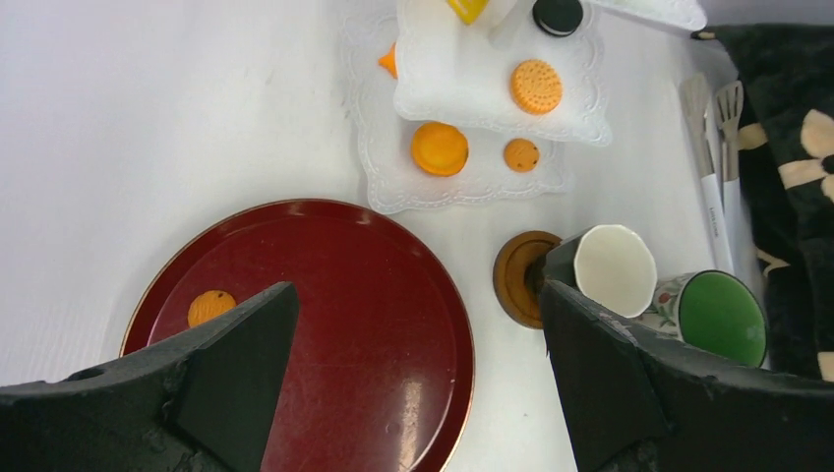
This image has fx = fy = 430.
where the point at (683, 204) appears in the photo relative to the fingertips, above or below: Above.
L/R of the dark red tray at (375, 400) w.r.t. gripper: Left.
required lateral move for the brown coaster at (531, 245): Right.
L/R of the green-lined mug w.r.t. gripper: Right.
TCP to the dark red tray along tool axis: 2.1 inches.
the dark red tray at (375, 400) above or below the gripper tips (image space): Below.
